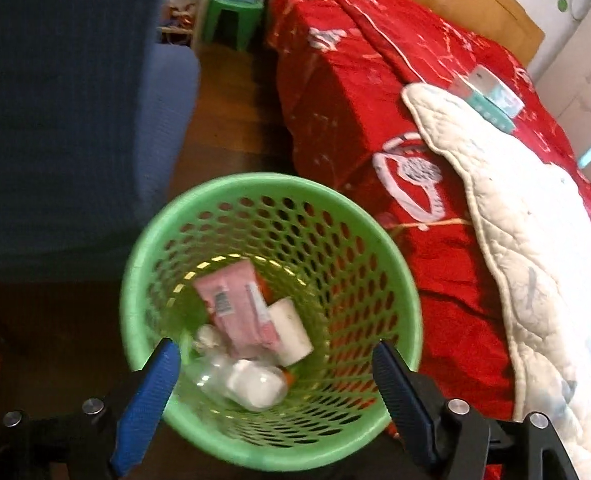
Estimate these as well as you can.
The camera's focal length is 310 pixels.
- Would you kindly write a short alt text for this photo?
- A robot gripper hovers over a round green basket holding a few small items, next to a bed with a red cover.
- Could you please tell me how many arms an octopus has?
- Eight arms.
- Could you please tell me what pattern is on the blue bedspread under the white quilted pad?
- The bedspread is red, not blue, with a pale printed design.
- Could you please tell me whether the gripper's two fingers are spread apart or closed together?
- The two fingers are spread apart.
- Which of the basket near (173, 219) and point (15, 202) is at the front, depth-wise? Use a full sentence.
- For the basket near (173, 219) versus point (15, 202), closer to the camera is point (15, 202).
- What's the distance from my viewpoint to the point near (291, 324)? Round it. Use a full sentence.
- The point near (291, 324) appears at a camera distance of 0.41 m.
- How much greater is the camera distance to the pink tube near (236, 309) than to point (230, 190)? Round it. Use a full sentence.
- The pink tube near (236, 309) is farther from the camera than point (230, 190) by 0.08 m.
